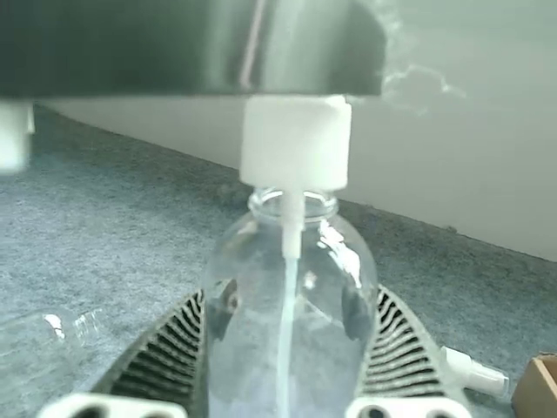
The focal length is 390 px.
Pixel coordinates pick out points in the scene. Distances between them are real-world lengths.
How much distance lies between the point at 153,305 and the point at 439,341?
216 mm

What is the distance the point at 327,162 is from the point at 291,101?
0.016m

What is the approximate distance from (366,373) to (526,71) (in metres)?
0.378

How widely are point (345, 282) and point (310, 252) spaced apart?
0.47 inches

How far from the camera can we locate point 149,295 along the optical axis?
302mm

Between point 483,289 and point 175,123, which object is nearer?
point 483,289

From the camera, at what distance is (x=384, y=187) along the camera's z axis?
469mm

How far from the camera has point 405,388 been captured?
0.084 metres

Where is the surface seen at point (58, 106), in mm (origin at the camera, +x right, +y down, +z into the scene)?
(-378, -170, 649)

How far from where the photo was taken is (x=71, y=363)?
0.794 feet

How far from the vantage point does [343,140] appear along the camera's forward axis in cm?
9.1

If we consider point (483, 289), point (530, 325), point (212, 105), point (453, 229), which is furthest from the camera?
point (212, 105)

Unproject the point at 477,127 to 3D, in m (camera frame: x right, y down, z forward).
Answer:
(0.192, -0.083, 0.401)

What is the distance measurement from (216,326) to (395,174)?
0.389 m

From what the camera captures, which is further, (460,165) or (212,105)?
(212,105)

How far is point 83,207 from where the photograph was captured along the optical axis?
1.331 ft

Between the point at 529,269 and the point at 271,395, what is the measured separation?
0.385 metres

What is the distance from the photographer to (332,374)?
0.326 feet

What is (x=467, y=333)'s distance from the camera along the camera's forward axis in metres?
0.308

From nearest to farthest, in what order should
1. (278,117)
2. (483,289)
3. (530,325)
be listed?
(278,117) → (530,325) → (483,289)

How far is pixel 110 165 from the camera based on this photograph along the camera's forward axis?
0.504 m

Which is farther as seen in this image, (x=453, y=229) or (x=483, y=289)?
(x=453, y=229)

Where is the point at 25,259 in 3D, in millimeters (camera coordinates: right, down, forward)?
(-216, 41, 323)
